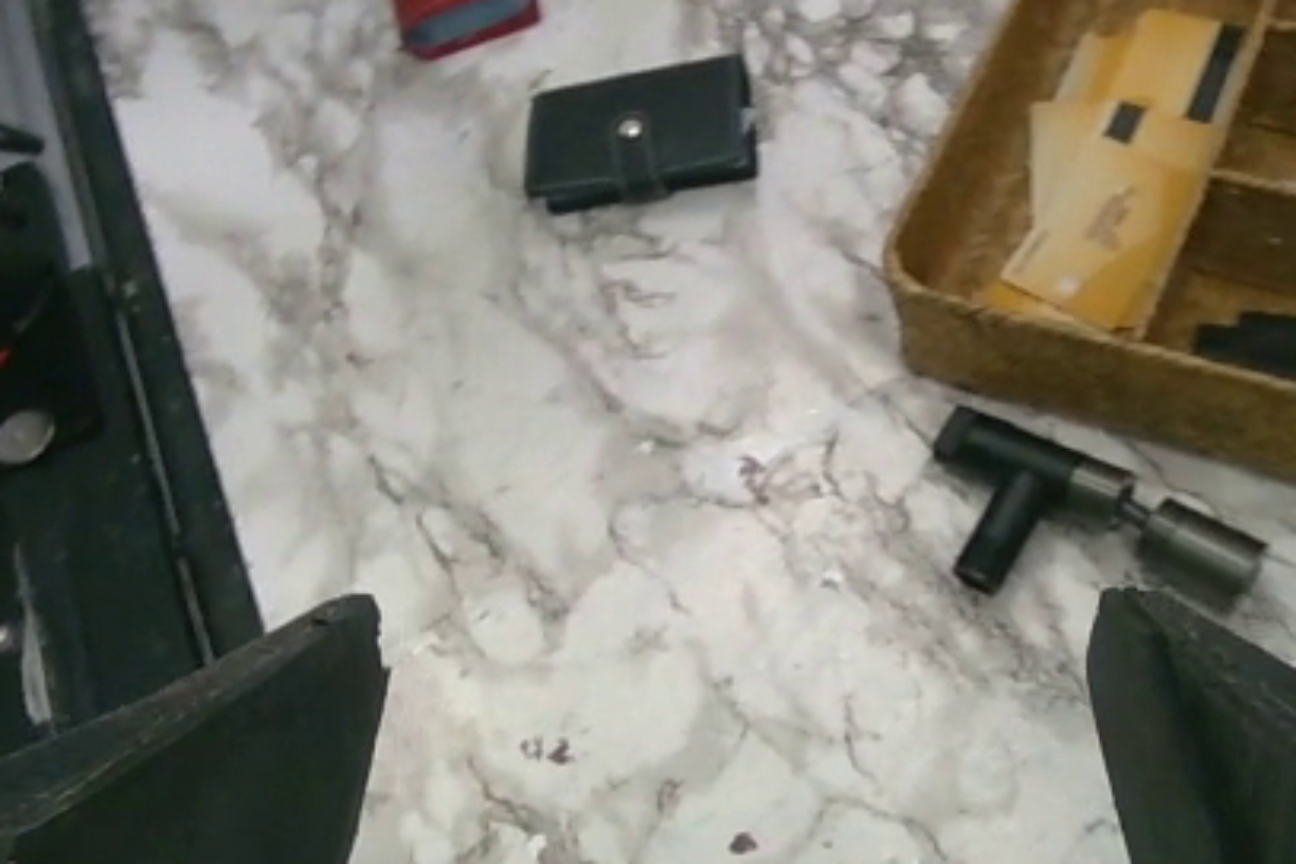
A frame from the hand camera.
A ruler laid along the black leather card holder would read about 0.108 meters.
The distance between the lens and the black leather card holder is 0.580 meters.
